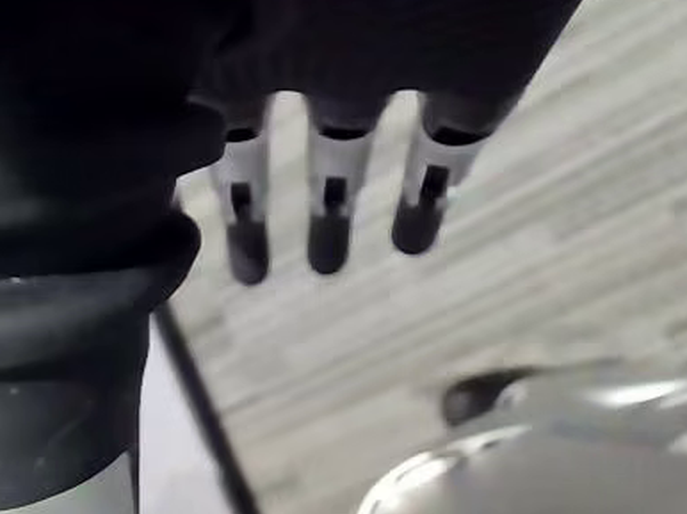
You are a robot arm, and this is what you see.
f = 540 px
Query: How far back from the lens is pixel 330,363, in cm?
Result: The camera is 63.8 centimeters from pixel 330,363.
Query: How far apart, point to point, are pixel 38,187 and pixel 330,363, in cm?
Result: It comes to 60.4 centimeters.
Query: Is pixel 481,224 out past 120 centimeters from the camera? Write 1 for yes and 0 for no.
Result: 0
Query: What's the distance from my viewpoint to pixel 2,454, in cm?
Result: Looks like 5.6 centimeters.
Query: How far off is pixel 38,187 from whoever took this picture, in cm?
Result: I'd say 4.9 centimeters.
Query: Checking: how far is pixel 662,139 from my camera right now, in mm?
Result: Around 547 millimeters.
